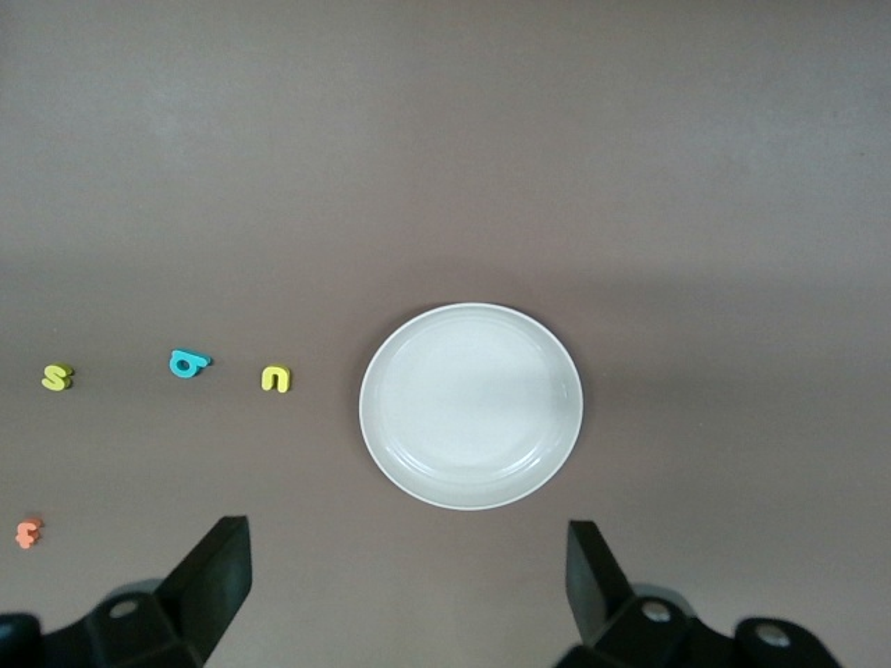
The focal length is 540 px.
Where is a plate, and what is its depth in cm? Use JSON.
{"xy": [471, 402], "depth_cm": 49.6}
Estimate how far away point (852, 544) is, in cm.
54.1
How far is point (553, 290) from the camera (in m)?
0.472
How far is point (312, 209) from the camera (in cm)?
45.3
